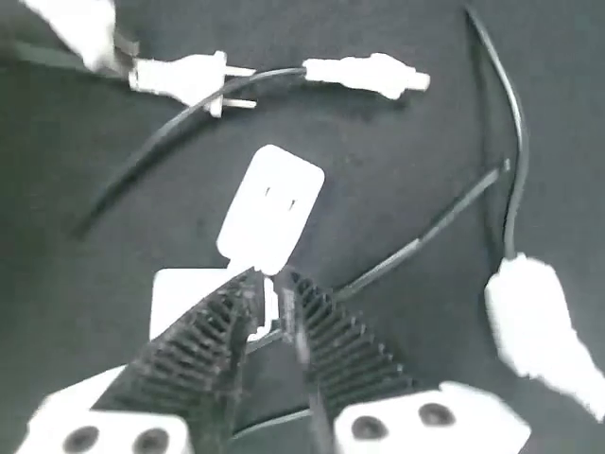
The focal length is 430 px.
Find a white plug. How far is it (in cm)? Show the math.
Location: (381, 73)
Opposite edges: (310, 58), (428, 86)
Apparent size = √((428 - 310)² + (86 - 58)²) = 121 px
Real size ≈ 5.8 cm
Distance from the camera = focal length × real size / apparent size = 430 × 5.8 / 121 = 20.6 cm
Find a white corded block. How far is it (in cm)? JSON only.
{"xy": [539, 344], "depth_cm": 22.2}
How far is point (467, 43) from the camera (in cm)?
20.7
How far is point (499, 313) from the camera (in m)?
0.229
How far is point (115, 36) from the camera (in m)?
0.176
